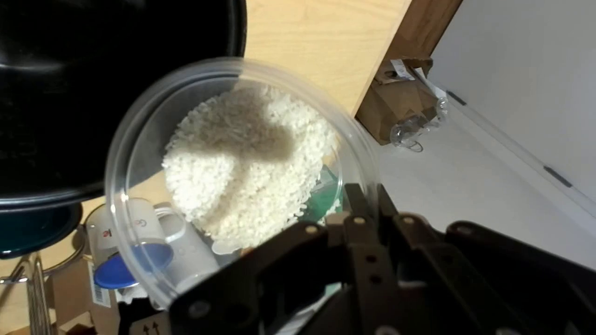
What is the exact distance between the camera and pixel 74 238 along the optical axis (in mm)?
482

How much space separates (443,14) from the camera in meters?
2.063

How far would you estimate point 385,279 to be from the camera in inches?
3.51

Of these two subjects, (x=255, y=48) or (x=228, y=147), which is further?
(x=255, y=48)

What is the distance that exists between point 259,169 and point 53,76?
0.250m

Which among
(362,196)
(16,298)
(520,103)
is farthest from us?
(520,103)

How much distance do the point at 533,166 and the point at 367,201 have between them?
84.10 inches

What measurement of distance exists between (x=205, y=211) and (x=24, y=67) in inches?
9.37

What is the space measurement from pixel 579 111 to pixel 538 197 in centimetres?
47.5

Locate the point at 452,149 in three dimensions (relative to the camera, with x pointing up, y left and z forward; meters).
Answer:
(0.109, -0.874, 1.970)

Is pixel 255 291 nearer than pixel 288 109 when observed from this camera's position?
Yes

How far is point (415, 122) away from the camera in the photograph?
1.603m

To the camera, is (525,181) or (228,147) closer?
(228,147)

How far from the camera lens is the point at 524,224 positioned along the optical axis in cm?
166.5

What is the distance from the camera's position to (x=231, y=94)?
0.184 metres

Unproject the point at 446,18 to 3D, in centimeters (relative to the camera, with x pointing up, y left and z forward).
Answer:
(92.2, -89.8, 210.9)

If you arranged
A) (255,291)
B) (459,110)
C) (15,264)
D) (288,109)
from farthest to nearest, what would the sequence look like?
(459,110) → (15,264) → (288,109) → (255,291)

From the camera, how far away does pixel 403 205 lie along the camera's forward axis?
1.532 m

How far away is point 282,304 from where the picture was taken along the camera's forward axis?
0.109m

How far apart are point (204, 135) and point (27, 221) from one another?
0.265 m

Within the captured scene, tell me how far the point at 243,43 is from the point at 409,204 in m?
1.435

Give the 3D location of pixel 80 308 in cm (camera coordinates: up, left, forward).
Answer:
(-20.3, 31.6, 49.3)

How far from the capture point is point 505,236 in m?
0.117
